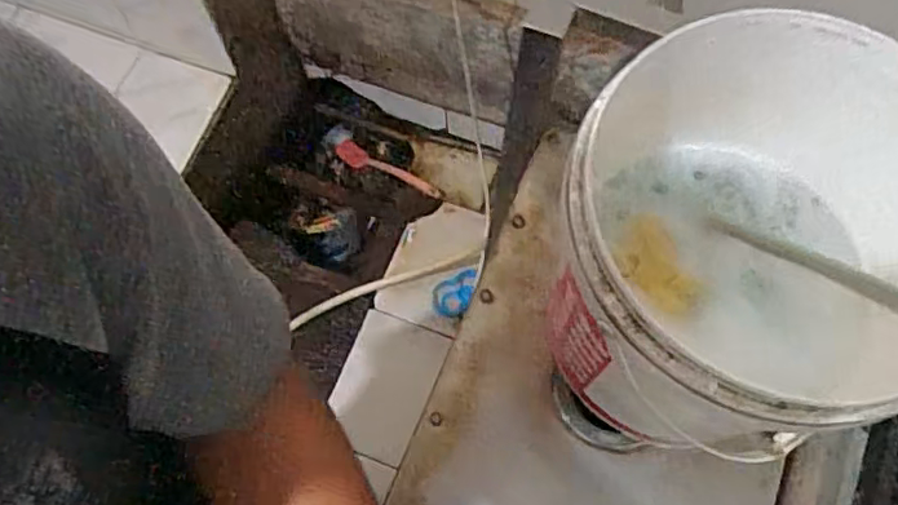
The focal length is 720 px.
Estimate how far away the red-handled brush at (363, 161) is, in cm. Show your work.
Edges: (330, 129), (437, 199)
Real size across the line of sight ≈ 29.9 cm
Size in pixels = √((437 − 330)² + (199 − 129)²) = 128 px
Distance = focal length × real size ÷ size in pixels = 720 × 29.9 ÷ 128 = 168.2 cm
